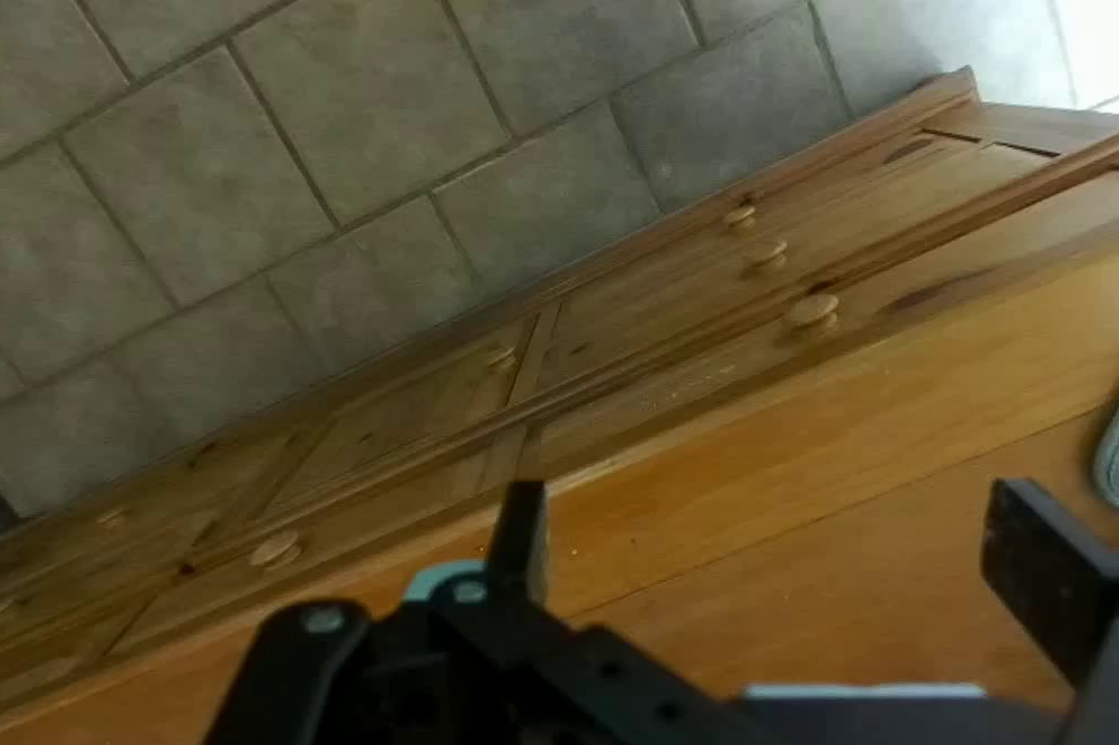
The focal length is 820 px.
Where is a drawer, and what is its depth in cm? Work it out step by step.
Position in the image: (625, 313)
Endpoints: (551, 344), (1016, 150)
Span in the image = √((1016 - 551)² + (344 - 150)²) = 504 px
True span ≈ 52.2 cm
Distance = focal length × true span / span in the image = 820 × 52.2 / 504 = 84.9 cm
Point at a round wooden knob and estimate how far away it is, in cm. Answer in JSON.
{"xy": [282, 548], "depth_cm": 70.3}
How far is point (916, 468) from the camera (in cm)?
46.8
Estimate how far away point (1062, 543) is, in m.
0.13
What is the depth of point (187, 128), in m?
1.22
